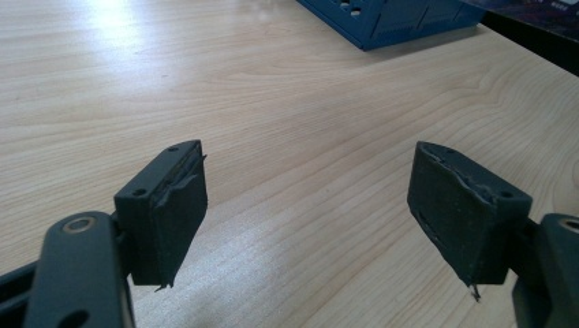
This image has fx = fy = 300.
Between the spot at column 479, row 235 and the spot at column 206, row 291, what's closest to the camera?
the spot at column 479, row 235
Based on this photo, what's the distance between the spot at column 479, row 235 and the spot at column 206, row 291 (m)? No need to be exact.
0.12 meters
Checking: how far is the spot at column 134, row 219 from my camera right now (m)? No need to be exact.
0.07 meters
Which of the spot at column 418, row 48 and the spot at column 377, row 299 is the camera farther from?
the spot at column 418, row 48
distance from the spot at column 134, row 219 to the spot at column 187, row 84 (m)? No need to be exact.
0.18 meters
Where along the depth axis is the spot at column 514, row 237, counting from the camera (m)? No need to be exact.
0.07 meters
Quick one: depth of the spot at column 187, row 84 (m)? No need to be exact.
0.23 meters
